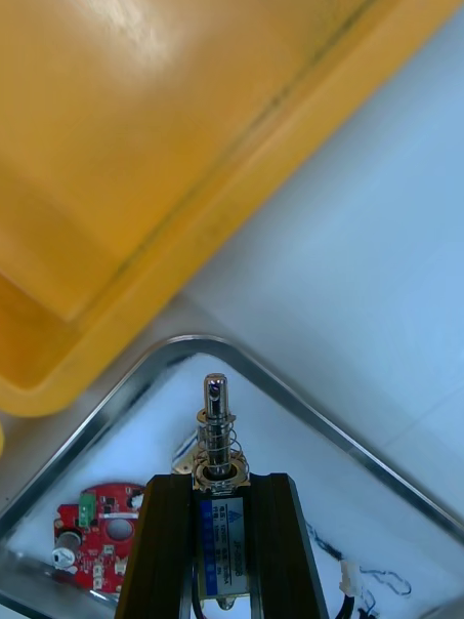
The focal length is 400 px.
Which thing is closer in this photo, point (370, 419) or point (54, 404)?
point (54, 404)

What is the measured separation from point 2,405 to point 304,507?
224 millimetres

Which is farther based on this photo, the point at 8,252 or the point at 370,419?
the point at 370,419

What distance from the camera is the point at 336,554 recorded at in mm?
321

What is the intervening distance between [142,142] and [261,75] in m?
0.070

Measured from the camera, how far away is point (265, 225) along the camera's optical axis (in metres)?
0.229

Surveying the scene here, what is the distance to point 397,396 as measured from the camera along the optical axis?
278 mm

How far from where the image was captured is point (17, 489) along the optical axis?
0.928ft

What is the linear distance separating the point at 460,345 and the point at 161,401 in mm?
199

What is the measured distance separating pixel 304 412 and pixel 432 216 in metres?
0.137

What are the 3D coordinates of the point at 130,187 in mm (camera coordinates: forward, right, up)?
(215, -55, 66)

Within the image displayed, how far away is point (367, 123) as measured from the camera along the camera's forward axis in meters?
0.214

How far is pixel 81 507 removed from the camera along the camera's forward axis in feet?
0.913

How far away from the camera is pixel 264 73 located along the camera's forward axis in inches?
7.84

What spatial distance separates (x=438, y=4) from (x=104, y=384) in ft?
0.815

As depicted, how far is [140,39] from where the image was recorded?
190mm

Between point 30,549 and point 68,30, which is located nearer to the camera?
point 68,30

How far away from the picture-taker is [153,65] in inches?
7.65

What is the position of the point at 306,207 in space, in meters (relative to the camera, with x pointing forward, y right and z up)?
(0.227, 0.042, 0.058)

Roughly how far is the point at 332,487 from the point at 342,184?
0.212 metres

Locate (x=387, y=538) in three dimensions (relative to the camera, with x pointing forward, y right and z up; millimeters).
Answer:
(318, 121, -178)

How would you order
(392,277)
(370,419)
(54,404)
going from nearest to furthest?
(54,404) < (392,277) < (370,419)

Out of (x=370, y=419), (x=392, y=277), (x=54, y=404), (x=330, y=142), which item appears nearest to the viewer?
(x=54, y=404)
